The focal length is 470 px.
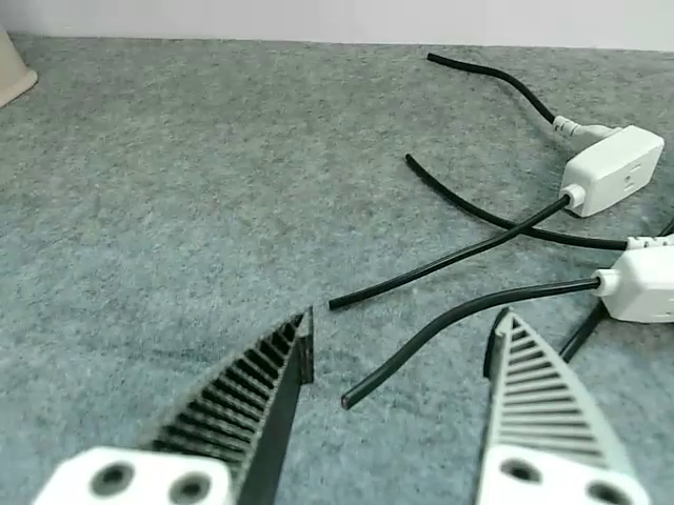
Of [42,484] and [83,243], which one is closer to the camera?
[42,484]

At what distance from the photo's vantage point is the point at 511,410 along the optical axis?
0.290 feet

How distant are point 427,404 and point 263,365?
3.86 inches

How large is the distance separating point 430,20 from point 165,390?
32.0cm

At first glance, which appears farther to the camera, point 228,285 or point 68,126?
point 68,126

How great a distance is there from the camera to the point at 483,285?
217mm

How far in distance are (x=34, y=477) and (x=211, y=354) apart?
0.251ft

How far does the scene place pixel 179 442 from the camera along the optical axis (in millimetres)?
82

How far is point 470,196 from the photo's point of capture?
10.13 inches

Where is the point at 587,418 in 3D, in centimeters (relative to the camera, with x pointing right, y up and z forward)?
(4.5, -3.0, 8.6)

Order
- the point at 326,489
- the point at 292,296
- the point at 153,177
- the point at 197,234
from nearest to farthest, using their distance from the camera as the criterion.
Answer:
the point at 326,489 → the point at 292,296 → the point at 197,234 → the point at 153,177

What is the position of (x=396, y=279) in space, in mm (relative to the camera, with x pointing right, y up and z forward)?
(27, -12, 215)

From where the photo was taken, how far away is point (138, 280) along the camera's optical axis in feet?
0.773

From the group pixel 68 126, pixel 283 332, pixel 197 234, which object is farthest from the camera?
pixel 68 126

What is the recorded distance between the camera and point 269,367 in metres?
0.105

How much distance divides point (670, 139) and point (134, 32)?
425 mm

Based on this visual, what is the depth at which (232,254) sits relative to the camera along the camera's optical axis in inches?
9.51

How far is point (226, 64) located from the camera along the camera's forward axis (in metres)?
0.378

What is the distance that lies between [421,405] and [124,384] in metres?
0.122

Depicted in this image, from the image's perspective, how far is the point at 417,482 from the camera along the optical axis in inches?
6.49

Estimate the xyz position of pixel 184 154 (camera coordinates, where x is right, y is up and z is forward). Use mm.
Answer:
(-97, 63, 303)

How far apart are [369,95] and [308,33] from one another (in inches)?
4.00

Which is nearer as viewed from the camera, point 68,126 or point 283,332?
point 283,332
